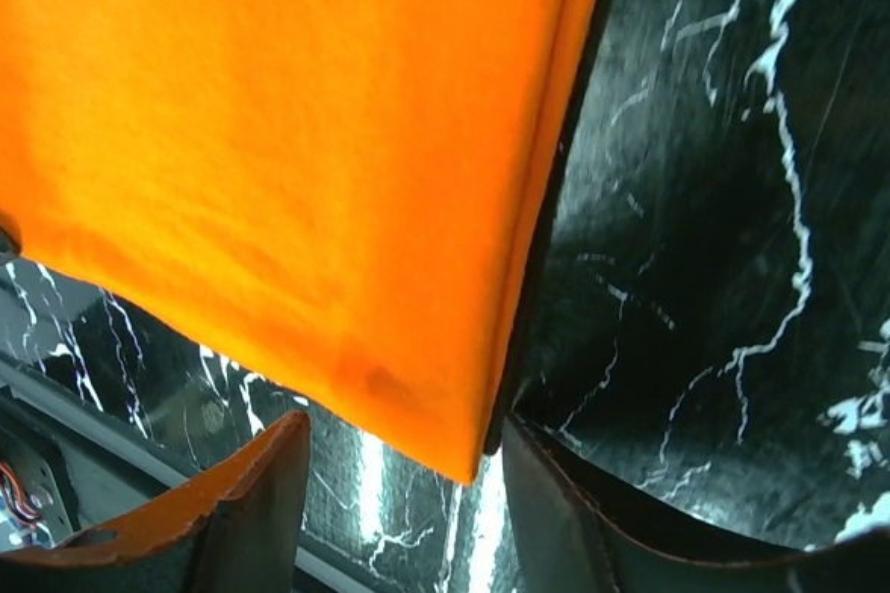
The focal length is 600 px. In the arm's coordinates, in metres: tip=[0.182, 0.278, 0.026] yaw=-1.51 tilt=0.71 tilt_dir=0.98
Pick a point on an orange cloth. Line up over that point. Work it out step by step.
Orange cloth: at (300, 170)
Spot straight below the gripper: (416, 418)
Gap right in the picture ≈ -0.031 m
Gap up in the picture ≈ 0.060 m
Picture right, in the arm's axes = (cos(yaw), sin(yaw)) = (cos(-1.51), sin(-1.51)) = (0.061, -0.998)
Picture up, in the arm's axes = (-sin(yaw), cos(yaw)) = (0.998, 0.061)
Move = gap right × picture right + gap up × picture up = -0.031 × (0.061, -0.998) + 0.060 × (0.998, 0.061) = (0.058, 0.035) m
New position = tip + move = (0.182, 0.278) + (0.058, 0.035) = (0.240, 0.313) m
Length of the move = √(0.058² + 0.035²) = 0.068 m
Already lined up (within 0.02 m)? 0.068 ≥ 0.02, so no
